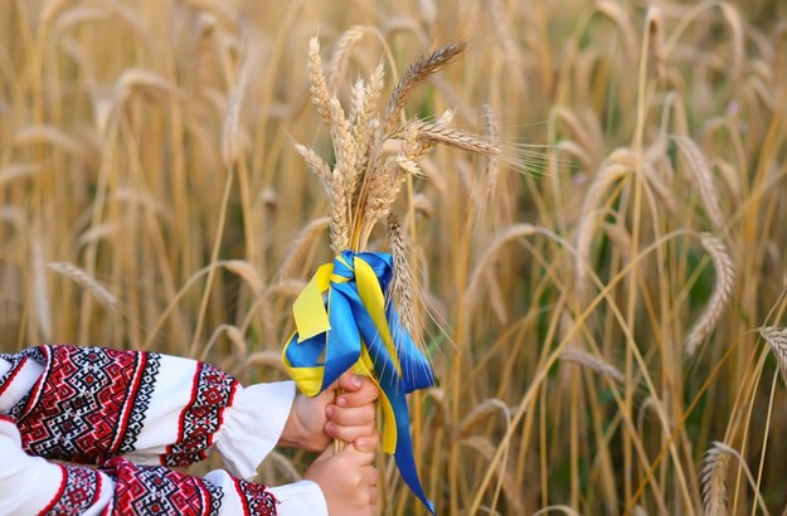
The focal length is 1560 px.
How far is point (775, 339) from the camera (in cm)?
140.2
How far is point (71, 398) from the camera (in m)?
1.409
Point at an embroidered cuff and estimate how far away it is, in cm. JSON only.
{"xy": [253, 426], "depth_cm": 144.8}
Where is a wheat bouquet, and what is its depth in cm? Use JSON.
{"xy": [359, 276], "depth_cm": 134.1}
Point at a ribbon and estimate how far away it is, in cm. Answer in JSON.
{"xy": [360, 346], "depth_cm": 136.5}
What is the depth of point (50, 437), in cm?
141.0
